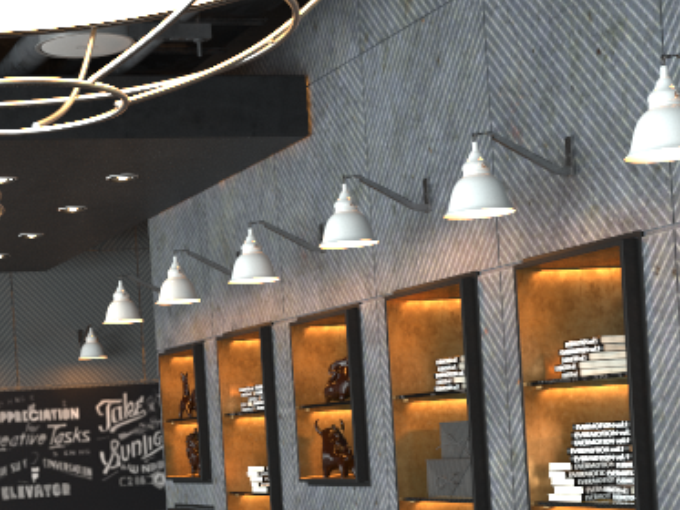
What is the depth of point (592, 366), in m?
5.876
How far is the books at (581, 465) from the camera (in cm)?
589.8
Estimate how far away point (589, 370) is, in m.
5.850
